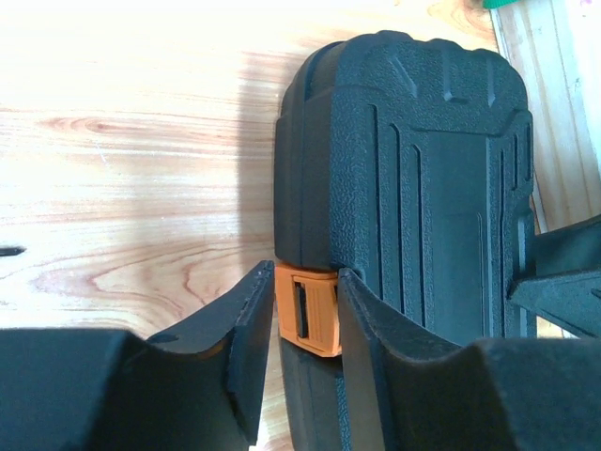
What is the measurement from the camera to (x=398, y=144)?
155mm

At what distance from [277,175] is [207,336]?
0.12m

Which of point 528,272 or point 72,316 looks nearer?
point 72,316

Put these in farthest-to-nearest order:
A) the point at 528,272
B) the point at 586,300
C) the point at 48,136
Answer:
the point at 528,272 → the point at 586,300 → the point at 48,136

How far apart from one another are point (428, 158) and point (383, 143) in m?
0.03

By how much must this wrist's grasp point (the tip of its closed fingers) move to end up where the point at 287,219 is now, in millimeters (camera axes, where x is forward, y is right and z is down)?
(17, -8, -23)

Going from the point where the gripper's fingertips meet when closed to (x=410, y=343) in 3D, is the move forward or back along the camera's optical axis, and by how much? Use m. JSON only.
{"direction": "back", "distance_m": 0.075}

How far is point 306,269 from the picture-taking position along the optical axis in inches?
6.27

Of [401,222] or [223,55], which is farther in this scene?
[223,55]

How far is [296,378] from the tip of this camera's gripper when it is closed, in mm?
59

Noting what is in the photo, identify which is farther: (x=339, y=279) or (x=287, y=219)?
(x=287, y=219)

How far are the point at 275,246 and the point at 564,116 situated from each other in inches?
9.69

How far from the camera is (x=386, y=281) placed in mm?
154

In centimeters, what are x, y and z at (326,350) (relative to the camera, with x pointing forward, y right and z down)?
(15.4, 0.8, 5.1)

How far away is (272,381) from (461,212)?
133 mm

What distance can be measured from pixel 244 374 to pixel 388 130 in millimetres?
116

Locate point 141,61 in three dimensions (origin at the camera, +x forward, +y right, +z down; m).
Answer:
(0.166, -0.076, -0.077)

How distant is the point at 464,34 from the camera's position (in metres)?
0.27

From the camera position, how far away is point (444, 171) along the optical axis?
16.9cm

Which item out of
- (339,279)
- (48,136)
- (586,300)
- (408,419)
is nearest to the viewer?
(408,419)

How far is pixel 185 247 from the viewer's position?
0.18 m

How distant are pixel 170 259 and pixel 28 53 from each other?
102 mm

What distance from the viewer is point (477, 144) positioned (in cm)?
17.9

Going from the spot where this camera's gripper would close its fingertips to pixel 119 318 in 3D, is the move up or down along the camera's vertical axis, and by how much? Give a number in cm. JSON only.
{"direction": "down", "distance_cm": 2.2}

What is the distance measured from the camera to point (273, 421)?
0.664ft

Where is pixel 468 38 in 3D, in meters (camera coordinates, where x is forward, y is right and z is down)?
(0.273, 0.122, -0.144)

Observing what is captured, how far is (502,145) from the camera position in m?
0.19
